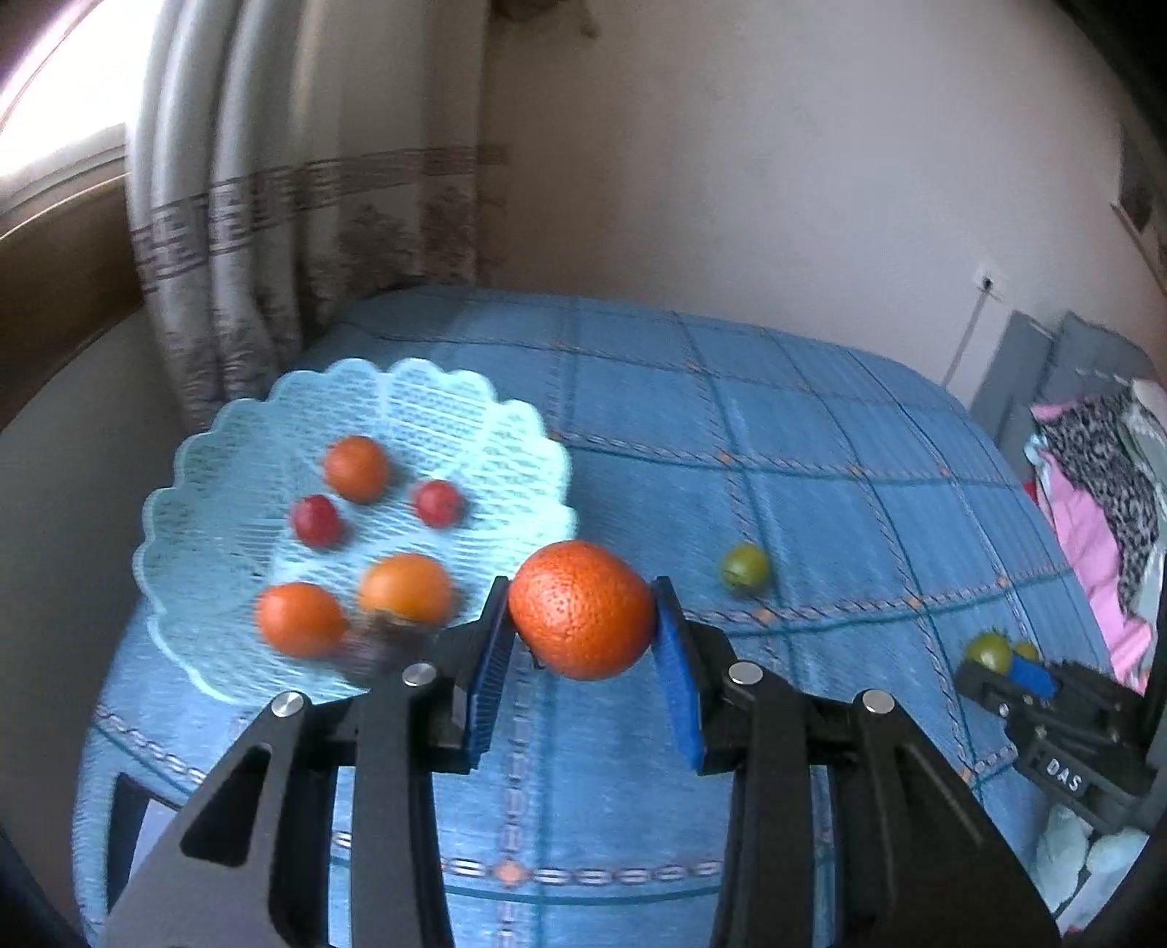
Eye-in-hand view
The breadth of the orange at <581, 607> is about 36mm.
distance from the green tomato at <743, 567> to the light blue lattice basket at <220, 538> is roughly 284mm
